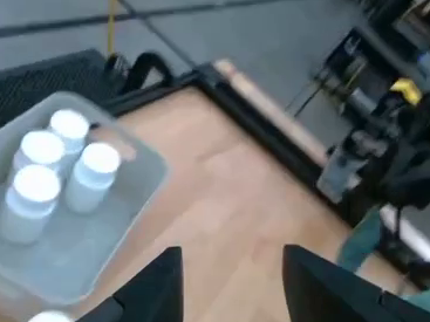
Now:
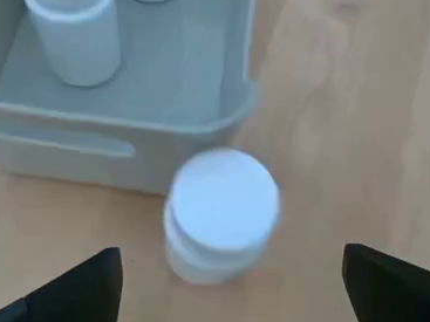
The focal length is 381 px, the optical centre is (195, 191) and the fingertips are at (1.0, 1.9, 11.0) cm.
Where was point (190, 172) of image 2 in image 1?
[37, 319]
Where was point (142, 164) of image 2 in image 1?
[17, 305]
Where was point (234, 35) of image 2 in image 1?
[108, 253]
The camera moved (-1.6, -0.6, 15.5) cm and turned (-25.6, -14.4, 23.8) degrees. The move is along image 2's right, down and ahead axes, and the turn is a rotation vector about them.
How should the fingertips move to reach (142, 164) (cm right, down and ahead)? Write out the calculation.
Match in image 1: (17, 305)
Lens distortion: small
Without the rotation = (17, 305) rotated by (25.6, 14.4, -23.8) degrees = (148, 169)
Shift in x = 148 - 142 = 6 px, too small to triangulate
Depth by eye ≈ 15.2 cm
Right of the camera = (x - centre x) × depth / focal length = (142 - 195) × 15.2 / 381 = -2.1 cm
Down from the camera = (y - centre y) × depth / focal length = (164 - 191) × 15.2 / 381 = -1.1 cm
From the fingertips = (right, down, depth) - fingertips = (-2.1, -1.1, 15.2) - (1.0, 1.9, 11.0) = (-3.1, -3.0, 4.2) cm
Would closing now pinch that exact spot? no
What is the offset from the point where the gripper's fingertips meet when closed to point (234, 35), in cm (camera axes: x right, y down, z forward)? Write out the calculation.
Match in image 1: (108, 253)
Lens distortion: small
Without the rotation = (108, 253) rotated by (25.6, 14.4, -23.8) degrees = (200, 94)
Shift in y = 94 - 35 = 59 px
Pixels from centre = 94 - 191 = -97 px
Depth = (focal length × move down - pixels from centre × move ahead) / shift = (381 × (-0.6) - (-97) × 15.5) / 59 = (-228.6 - (-1503.5)) / 59 = 1274.9 / 59 = 21.6 cm
Right of the camera = (x - centre x) × depth / focal length = (234 - 195) × 21.6 / 381 = 2.2 cm
Down from the camera = (y - centre y) × depth / focal length = (35 - 191) × 21.6 / 381 = -8.8 cm
From the fingertips = (right, down, depth) - fingertips = (2.2, -8.8, 21.6) - (1.0, 1.9, 11.0) = (1.2, -10.7, 10.6) cm
Would closing now pinch that exact spot? no
